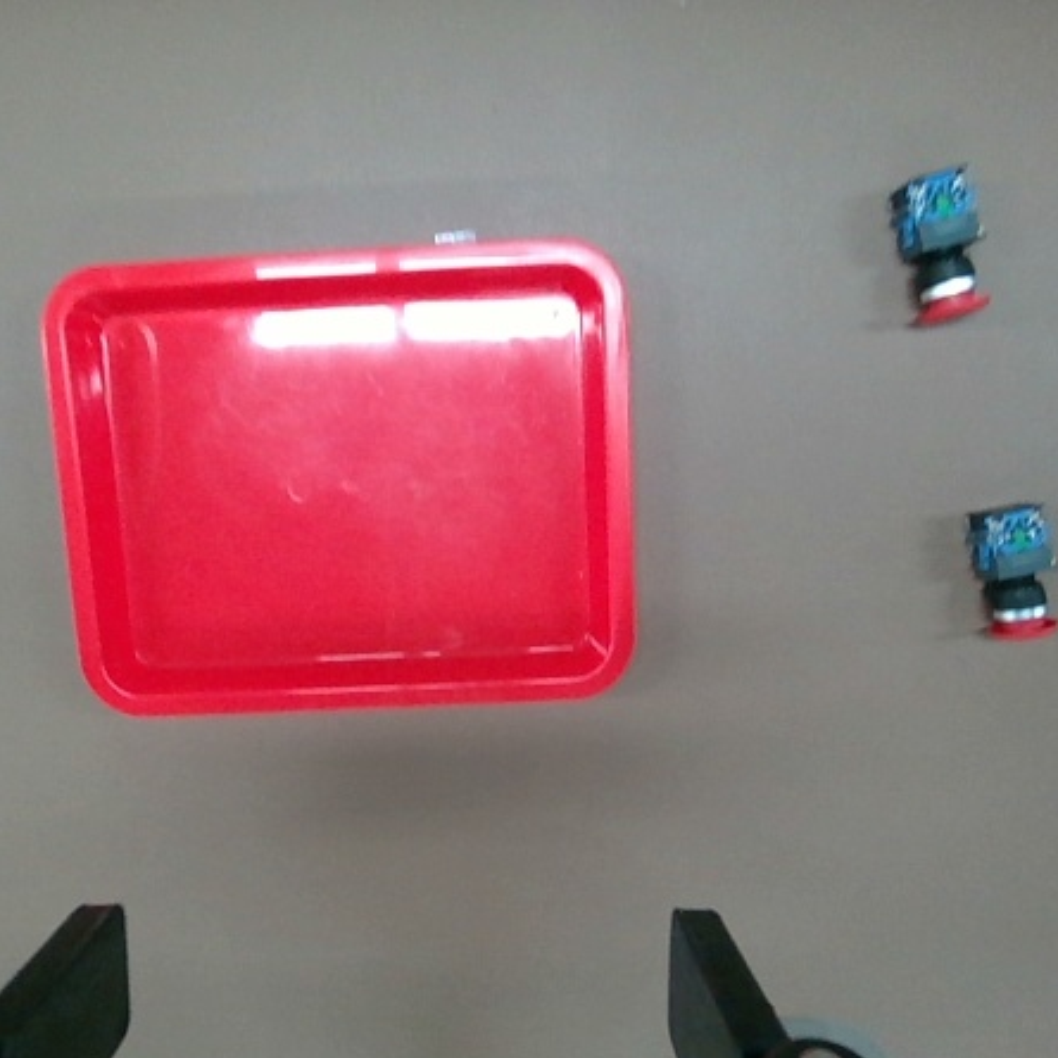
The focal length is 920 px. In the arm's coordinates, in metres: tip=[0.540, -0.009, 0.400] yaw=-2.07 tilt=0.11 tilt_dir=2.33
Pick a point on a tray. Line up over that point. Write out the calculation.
Tray: at (348, 464)
Where the gripper would land: (464, 554)
Gap right in the picture ≈ -0.069 m
Gap up in the picture ≈ 0.056 m
Picture right, in the arm's axes = (cos(yaw), sin(yaw)) = (cos(-2.07), sin(-2.07)) = (-0.479, -0.878)
Picture up, in the arm's axes = (-sin(yaw), cos(yaw)) = (0.878, -0.479)
Move = gap right × picture right + gap up × picture up = -0.069 × (-0.479, -0.878) + 0.056 × (0.878, -0.479) = (0.082, 0.034) m
Goal = tip + move = (0.540, -0.009) + (0.082, 0.034) = (0.622, 0.025) m
Distance to move = √(0.082² + 0.034²) = 0.089 m
Already lined up (within 0.02 m)? 0.089 ≥ 0.02, so no
